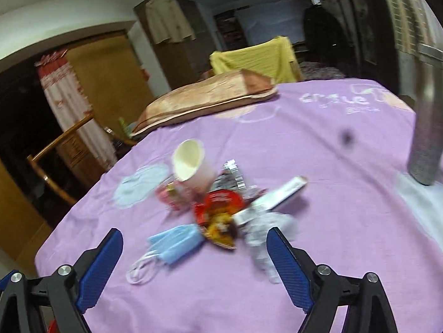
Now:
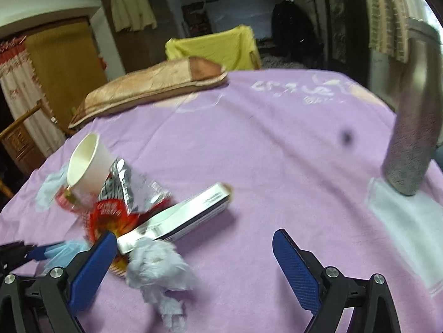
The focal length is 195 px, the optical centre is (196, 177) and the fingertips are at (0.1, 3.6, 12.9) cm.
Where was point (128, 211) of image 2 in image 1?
[242, 197]
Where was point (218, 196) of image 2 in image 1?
[298, 185]
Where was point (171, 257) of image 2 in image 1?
[283, 219]
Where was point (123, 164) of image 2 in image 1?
[234, 164]
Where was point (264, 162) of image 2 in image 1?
[322, 163]
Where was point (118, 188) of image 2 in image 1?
[229, 181]
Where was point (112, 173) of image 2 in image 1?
[227, 170]
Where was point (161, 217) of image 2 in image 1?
[261, 200]
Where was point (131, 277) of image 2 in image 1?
[255, 234]
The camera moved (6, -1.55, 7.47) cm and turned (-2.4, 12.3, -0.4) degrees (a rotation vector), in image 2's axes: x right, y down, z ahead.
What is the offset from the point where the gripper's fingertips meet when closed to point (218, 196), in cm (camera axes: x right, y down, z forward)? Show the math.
Same point in image 1: (298, 185)
Lens distortion: too large to triangulate
Depth by eye ≈ 16.0 cm
Right of the camera = (x - centre x) · depth / focal length = (218 - 196) · 16.0 / 195 = 1.8 cm
Down from the camera = (y - centre y) · depth / focal length = (196 - 177) · 16.0 / 195 = 1.6 cm
Offset = (right, down, depth) - fingertips = (1.8, 1.6, 16.0) - (0.1, 3.6, 12.9) = (1.7, -2.0, 3.1) cm
Between the fingers? no
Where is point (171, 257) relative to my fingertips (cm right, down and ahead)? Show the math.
Same point in image 1: (283, 219)
Lens distortion: too large to triangulate
Depth by eye ≈ 11.4 cm
Right of the camera ≈ -1.5 cm
Down from the camera ≈ 5.0 cm
Offset = (right, down, depth) - fingertips = (-1.5, 5.0, 11.4) - (0.1, 3.6, 12.9) = (-1.6, 1.4, -1.5) cm
Between the fingers? yes
